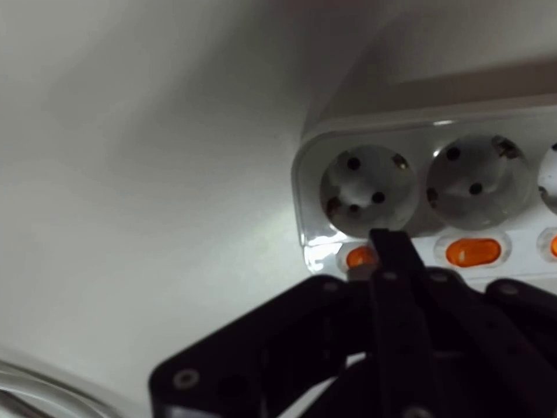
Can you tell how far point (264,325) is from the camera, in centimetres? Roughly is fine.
It's 10 centimetres away.
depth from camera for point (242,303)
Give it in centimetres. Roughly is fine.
I'd estimate 24 centimetres.
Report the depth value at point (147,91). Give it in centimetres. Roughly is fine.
Approximately 20 centimetres.
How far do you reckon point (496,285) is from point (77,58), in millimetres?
approx 194 millimetres
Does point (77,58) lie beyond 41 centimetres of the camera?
no
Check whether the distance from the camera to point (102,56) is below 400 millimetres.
yes
